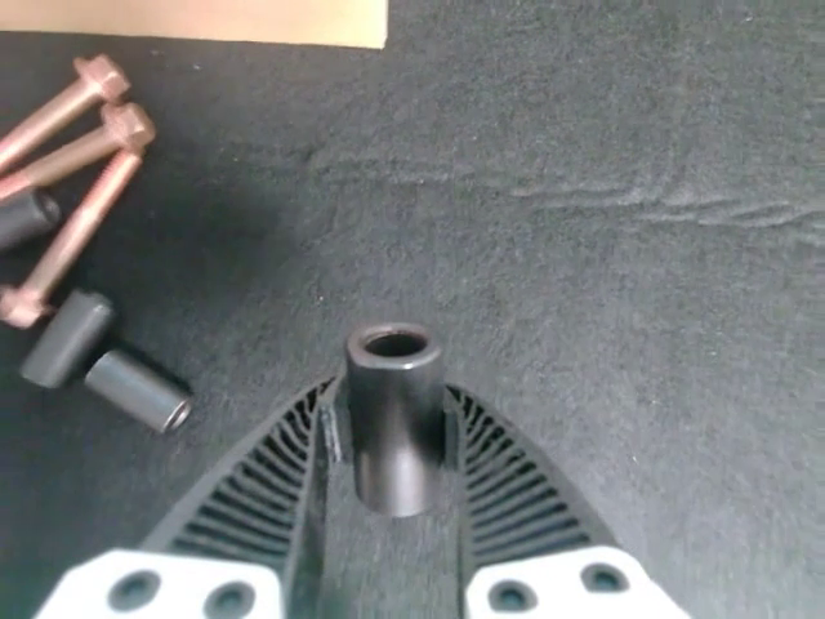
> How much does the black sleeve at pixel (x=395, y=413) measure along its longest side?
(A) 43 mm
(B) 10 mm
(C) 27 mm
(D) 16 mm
A
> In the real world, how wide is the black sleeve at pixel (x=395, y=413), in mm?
20 mm
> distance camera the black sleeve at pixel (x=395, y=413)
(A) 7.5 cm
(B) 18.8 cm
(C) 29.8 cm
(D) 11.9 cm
D
